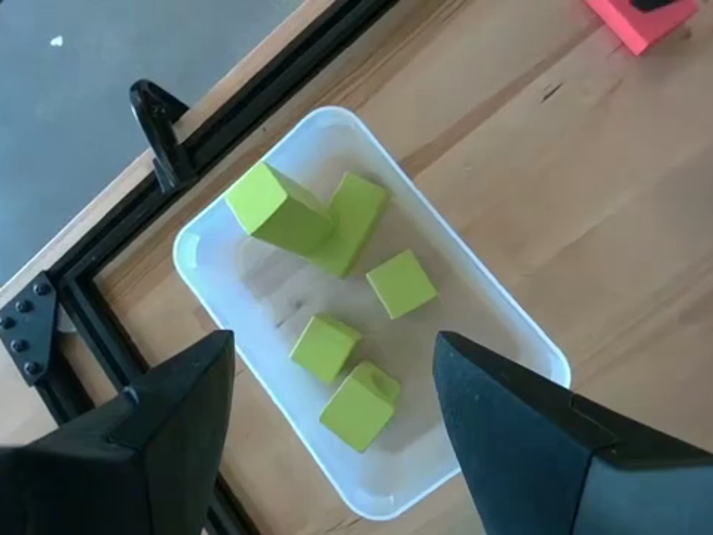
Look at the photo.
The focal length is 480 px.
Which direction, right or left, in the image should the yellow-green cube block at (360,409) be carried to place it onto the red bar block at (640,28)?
right
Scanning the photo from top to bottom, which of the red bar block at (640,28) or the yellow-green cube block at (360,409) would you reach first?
the red bar block
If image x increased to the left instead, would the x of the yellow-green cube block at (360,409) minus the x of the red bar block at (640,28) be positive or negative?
positive
